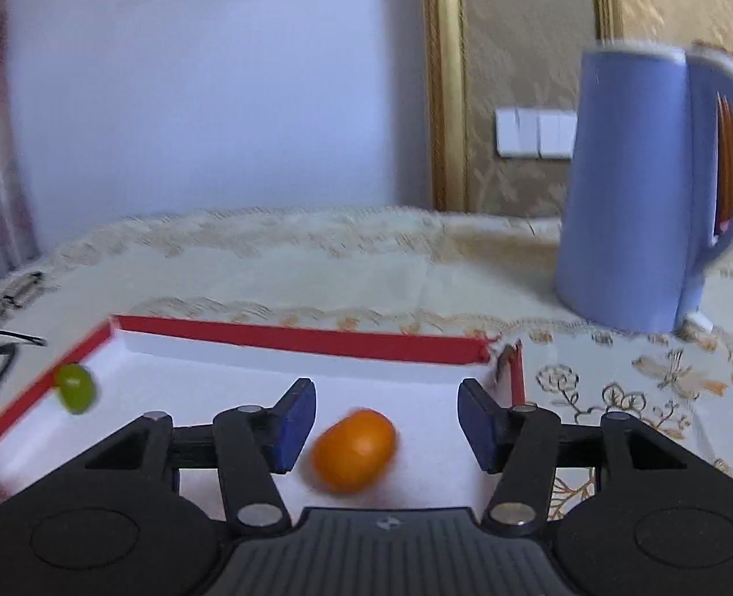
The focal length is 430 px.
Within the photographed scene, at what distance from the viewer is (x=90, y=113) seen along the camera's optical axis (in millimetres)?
892

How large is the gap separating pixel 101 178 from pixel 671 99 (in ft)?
3.97

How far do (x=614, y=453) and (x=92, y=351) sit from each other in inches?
14.13

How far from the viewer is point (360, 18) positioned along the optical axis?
0.77 m

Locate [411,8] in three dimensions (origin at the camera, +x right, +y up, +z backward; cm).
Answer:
(8.9, 60.7, -75.4)

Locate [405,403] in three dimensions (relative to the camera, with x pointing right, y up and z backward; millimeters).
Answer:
(23, -65, -261)

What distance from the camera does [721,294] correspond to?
0.34 meters

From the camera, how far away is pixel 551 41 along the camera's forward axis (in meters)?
0.68

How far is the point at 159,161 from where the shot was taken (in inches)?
37.09

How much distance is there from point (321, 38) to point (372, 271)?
637mm

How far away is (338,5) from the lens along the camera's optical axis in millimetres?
763

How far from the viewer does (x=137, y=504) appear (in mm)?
55

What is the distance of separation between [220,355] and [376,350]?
12.0cm

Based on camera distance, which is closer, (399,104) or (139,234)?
(139,234)

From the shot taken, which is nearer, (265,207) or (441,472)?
(441,472)

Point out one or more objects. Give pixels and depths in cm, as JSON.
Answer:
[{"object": "blue kettle", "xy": [640, 188], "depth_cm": 26.5}, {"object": "green tomato", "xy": [75, 388], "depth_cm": 25.3}, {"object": "small orange fruit", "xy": [354, 451], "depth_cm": 19.4}]

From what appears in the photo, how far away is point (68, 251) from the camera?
2.047 feet

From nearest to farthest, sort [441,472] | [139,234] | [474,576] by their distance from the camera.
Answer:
1. [474,576]
2. [441,472]
3. [139,234]
